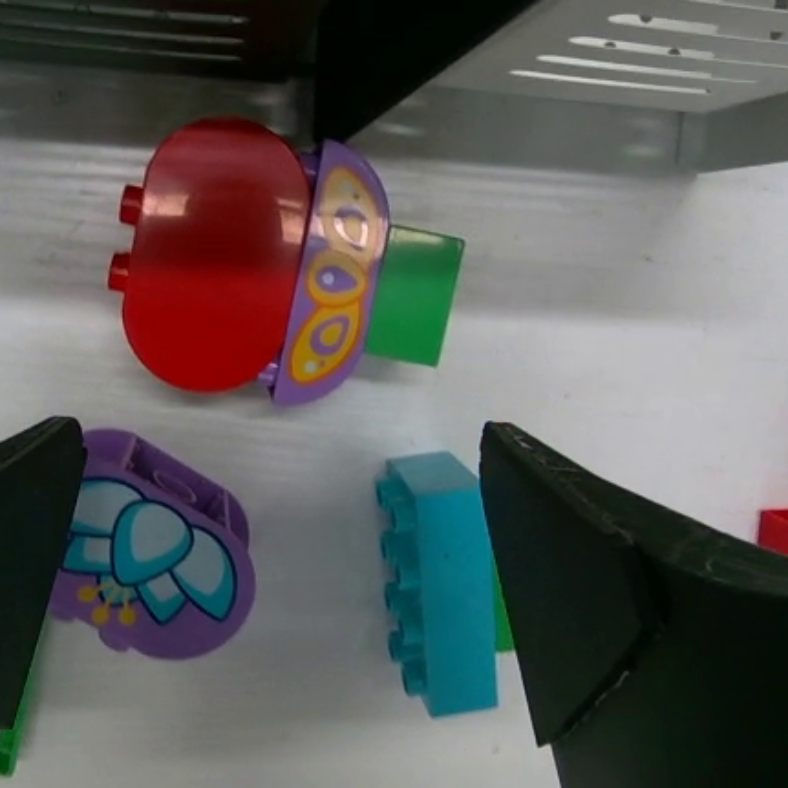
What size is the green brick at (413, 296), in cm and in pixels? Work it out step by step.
True size ≈ 3.1 cm
Edge pixels: (401, 358), (427, 233)
Size in the image = sqrt((427 - 401)^2 + (358 - 233)^2) = 128 px
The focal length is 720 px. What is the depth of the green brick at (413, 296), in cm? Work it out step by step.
Depth = focal length * true size / size in the image = 720 * 3.1 / 128 = 17.4 cm
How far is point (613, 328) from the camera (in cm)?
21.4
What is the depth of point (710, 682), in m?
0.06
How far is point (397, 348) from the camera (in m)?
0.17
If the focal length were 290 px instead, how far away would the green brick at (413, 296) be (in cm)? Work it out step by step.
Depth = focal length * true size / size in the image = 290 * 3.1 / 128 = 7.0 cm
